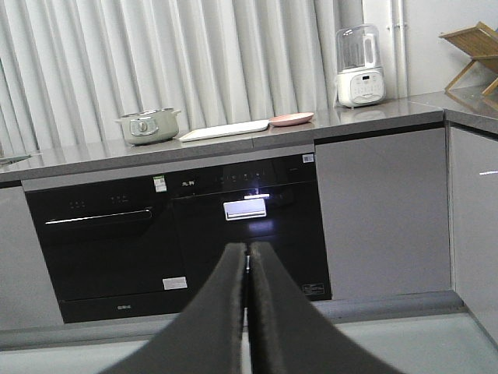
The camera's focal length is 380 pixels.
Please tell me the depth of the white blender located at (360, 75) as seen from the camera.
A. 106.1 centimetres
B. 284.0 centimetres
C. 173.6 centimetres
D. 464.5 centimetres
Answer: C
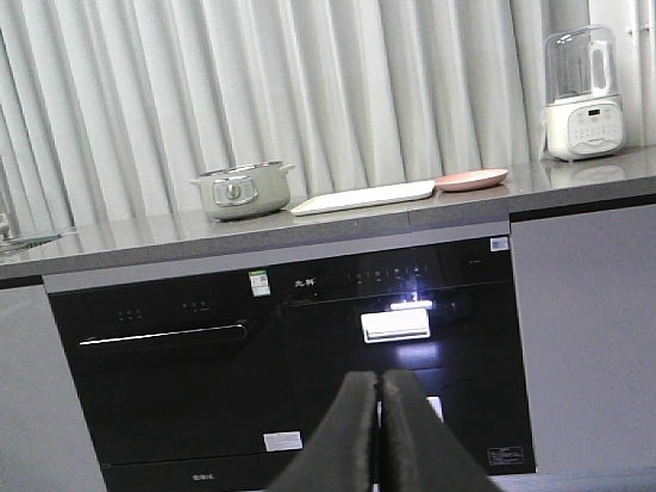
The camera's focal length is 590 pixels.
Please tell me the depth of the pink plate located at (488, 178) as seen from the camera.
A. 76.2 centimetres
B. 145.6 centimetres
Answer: B
